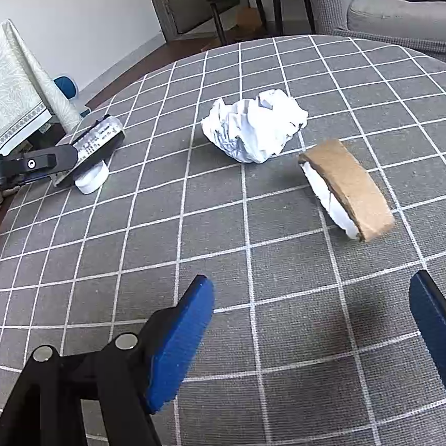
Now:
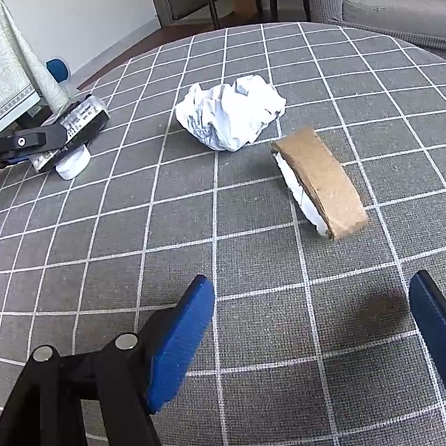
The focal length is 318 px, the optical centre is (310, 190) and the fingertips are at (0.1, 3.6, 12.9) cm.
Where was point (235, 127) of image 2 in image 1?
[261, 140]
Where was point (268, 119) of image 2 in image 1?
[292, 131]
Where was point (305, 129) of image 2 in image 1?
[330, 140]
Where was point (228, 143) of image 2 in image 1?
[256, 156]
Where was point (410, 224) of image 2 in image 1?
[431, 224]
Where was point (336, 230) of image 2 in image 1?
[366, 233]
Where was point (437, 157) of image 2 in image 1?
out of view
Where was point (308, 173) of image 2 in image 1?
[338, 180]
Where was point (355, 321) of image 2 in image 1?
[387, 317]
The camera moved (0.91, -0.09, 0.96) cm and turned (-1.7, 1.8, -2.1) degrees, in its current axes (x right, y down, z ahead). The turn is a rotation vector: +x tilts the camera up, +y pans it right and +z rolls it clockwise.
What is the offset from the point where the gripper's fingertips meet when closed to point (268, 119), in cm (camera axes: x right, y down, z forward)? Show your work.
Same point in image 1: (292, 131)
Lens distortion: too large to triangulate
Depth by eye ≈ 17.8 cm
Right of the camera = (x - centre x) · depth / focal length = (268 - 310) · 17.8 / 318 = -2.4 cm
Down from the camera = (y - centre y) · depth / focal length = (119 - 190) · 17.8 / 318 = -4.0 cm
Offset = (right, down, depth) - fingertips = (-2.4, -4.0, 17.8) - (0.1, 3.6, 12.9) = (-2.5, -7.6, 4.9) cm
Between the fingers? no
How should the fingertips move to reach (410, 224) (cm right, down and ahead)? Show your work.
Same point in image 1: (431, 224)
Lens distortion: small
Corrected for the turn = (431, 224) rotated by (1.7, -1.8, 2.1) degrees = (418, 218)
Shift in x = 418 - 410 = 8 px, too small to triangulate
Depth by eye ≈ 14.8 cm
Right of the camera = (x - centre x) · depth / focal length = (410 - 310) · 14.8 / 318 = 4.7 cm
Down from the camera = (y - centre y) · depth / focal length = (224 - 190) · 14.8 / 318 = 1.6 cm
Offset = (right, down, depth) - fingertips = (4.7, 1.6, 14.8) - (0.1, 3.6, 12.9) = (4.6, -2.0, 1.9) cm
Between the fingers? no
